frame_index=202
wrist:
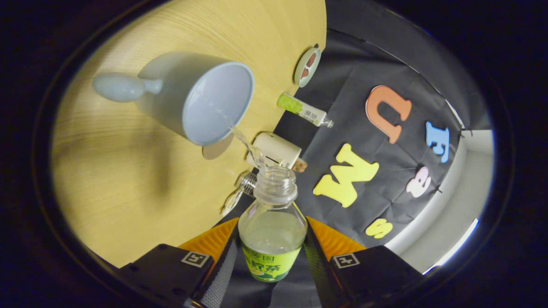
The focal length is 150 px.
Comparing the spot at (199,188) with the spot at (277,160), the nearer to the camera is the spot at (199,188).
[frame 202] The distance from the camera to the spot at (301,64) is 40.3 centimeters.
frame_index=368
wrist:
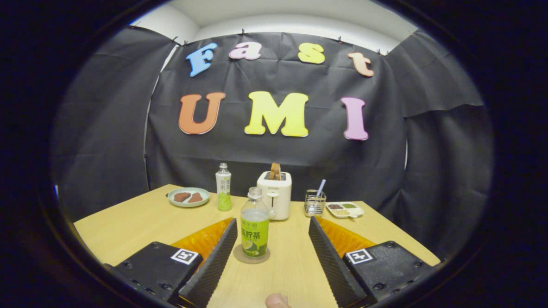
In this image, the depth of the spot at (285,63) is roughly 73.8 centimeters.
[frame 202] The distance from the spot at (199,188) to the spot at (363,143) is 73.6 centimeters.
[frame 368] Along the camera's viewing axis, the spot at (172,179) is 78.2 centimeters out.
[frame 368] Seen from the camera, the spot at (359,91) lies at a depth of 71.3 centimeters.
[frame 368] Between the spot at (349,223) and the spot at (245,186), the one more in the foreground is the spot at (349,223).
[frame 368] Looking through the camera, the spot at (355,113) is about 71.5 centimeters away.
